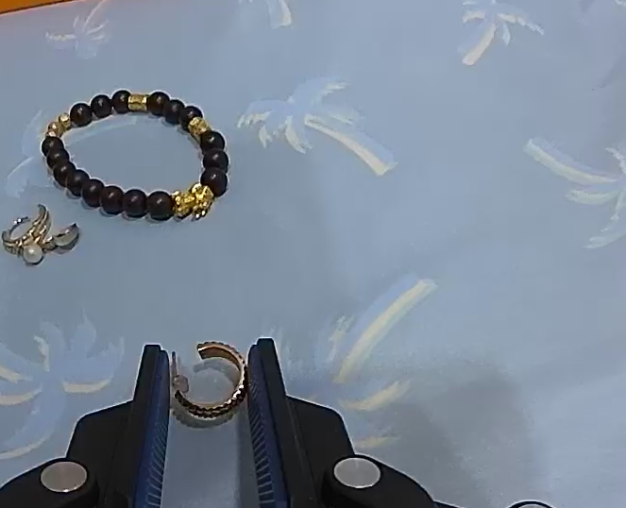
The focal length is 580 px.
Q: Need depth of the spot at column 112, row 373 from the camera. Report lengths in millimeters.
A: 139 mm
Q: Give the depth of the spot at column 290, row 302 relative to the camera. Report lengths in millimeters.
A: 149 mm
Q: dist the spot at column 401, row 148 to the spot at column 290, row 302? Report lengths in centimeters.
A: 6.5 cm
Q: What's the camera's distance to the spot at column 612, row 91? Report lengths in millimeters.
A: 187 mm
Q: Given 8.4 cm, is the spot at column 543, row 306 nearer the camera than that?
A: No
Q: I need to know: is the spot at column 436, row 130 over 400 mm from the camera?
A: No
